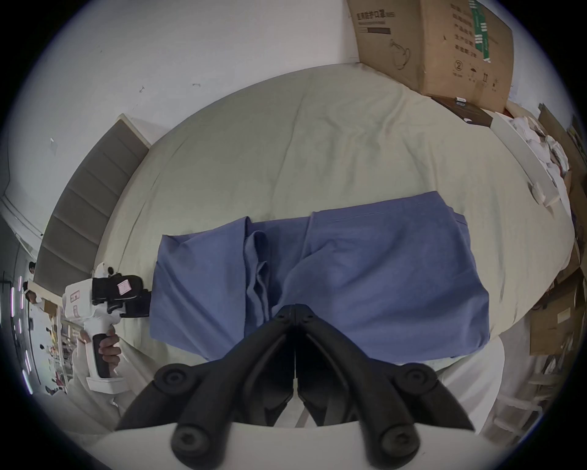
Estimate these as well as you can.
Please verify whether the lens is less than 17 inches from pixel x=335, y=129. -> yes
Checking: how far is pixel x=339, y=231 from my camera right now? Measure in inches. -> 7.4
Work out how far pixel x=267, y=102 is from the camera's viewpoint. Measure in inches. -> 18.2
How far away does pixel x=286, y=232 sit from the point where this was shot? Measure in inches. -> 8.4
